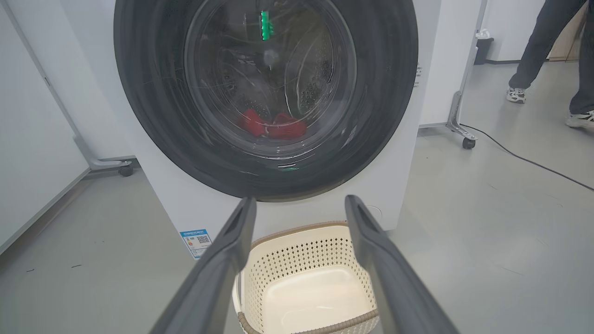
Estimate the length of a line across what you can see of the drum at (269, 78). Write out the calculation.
Real size: about 28.9 cm
Endpoints: (188, 78), (354, 80)
Apparent size = sqrt((354 - 188)^2 + (80 - 78)^2) = 166 px
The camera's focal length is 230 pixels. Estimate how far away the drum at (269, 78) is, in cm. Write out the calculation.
Distance = focal length * real size / apparent size = 230 * 28.9 / 166 = 40.0 cm
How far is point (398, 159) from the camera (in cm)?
48.1
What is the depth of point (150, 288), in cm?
49.2
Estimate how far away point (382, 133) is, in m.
0.410
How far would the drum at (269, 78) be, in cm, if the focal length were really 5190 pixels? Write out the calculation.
Distance = focal length * real size / apparent size = 5190 * 28.9 / 166 = 903.6 cm
